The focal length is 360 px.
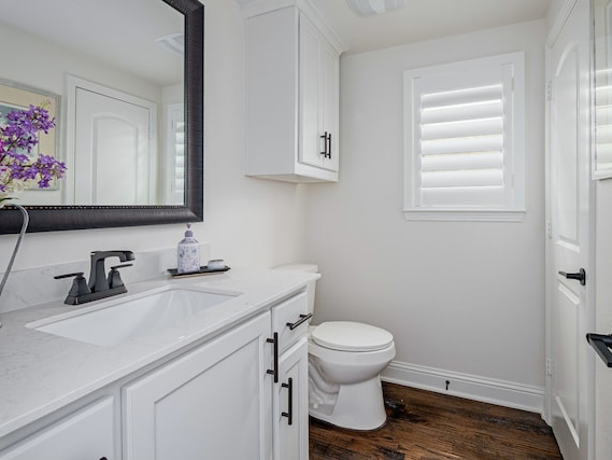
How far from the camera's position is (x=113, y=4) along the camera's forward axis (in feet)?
4.17

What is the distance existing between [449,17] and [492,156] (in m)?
0.84

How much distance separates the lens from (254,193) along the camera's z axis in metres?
2.11

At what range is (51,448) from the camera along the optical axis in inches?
20.8

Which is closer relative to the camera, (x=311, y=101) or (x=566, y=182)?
(x=566, y=182)

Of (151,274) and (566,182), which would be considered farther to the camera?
(566,182)

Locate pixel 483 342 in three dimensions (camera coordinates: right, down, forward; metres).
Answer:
(1.11, 0.70, 2.33)

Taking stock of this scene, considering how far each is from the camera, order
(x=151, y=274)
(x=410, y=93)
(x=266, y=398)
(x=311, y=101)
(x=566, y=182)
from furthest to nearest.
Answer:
(x=410, y=93), (x=311, y=101), (x=566, y=182), (x=151, y=274), (x=266, y=398)

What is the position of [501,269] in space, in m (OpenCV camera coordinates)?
(1.19, 0.24, 2.27)

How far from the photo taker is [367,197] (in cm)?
259

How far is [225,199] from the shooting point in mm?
1868

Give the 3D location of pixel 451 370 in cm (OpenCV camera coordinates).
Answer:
(94, 90, 240)

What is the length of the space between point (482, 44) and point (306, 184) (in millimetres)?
1423

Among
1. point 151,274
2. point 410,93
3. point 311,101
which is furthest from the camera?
point 410,93

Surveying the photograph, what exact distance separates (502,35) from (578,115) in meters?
1.00

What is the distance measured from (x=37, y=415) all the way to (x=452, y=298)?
232cm

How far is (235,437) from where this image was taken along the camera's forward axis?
1.00 meters

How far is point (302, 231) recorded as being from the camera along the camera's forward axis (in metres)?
2.73

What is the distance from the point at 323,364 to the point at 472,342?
103 centimetres

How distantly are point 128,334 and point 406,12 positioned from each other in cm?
213

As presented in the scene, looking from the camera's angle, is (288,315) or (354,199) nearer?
(288,315)

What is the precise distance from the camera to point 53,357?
2.17ft

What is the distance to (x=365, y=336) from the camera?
204 cm
